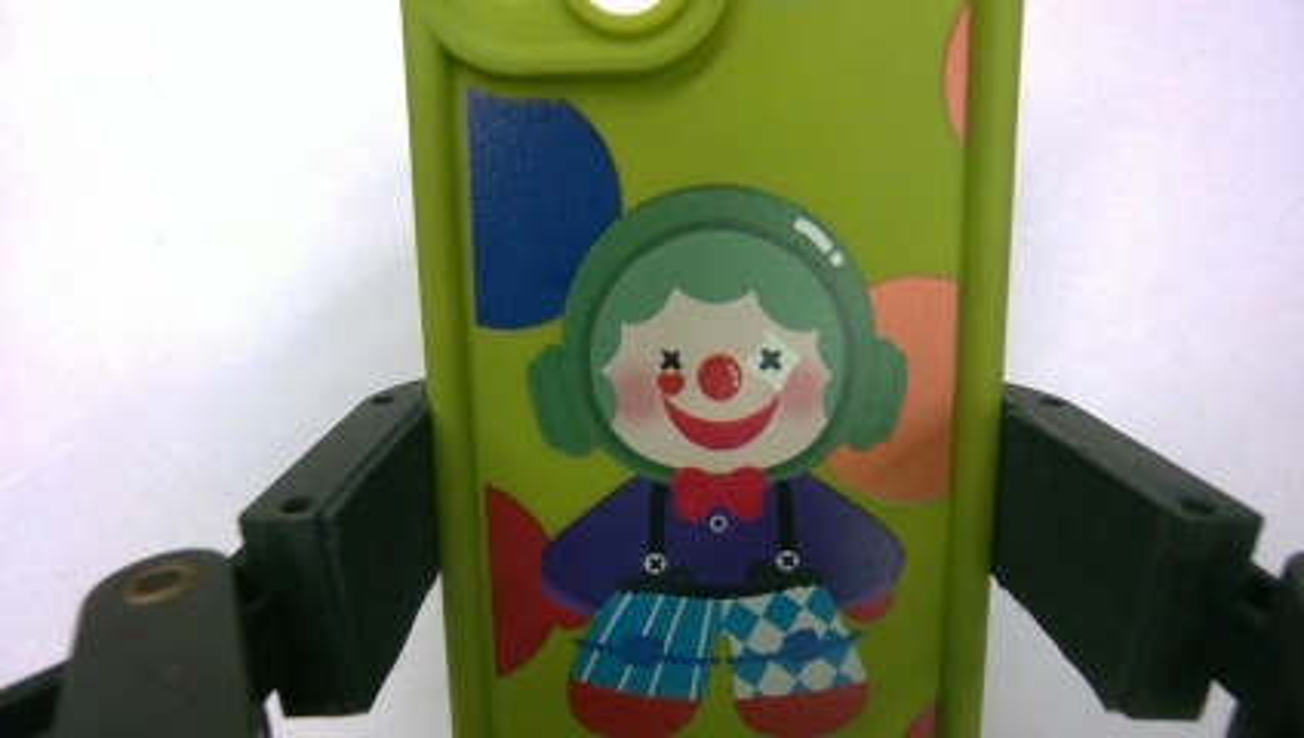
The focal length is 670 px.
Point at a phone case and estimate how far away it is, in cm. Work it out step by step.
Pixel: (711, 167)
Edges: (429, 369), (997, 369)
Apparent span = 997 - 429 = 568 px
Physical span: about 6.9 cm
Distance = focal length * physical span / apparent span = 670 * 6.9 / 568 = 8.1 cm
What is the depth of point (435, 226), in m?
0.08
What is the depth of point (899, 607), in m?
0.09
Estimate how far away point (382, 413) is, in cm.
8.2
